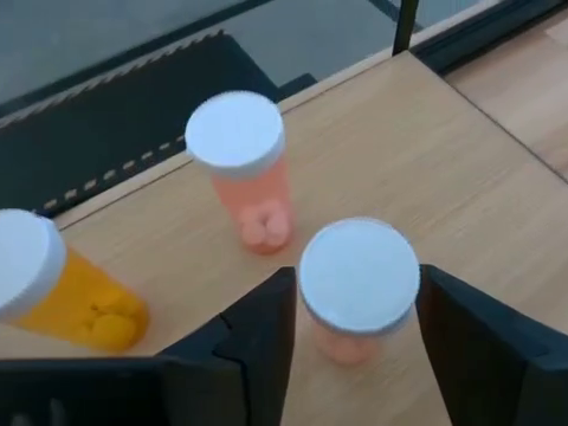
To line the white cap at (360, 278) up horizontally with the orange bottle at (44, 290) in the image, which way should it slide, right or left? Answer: Left.
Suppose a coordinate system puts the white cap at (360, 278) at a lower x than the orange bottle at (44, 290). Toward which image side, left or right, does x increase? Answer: Left.
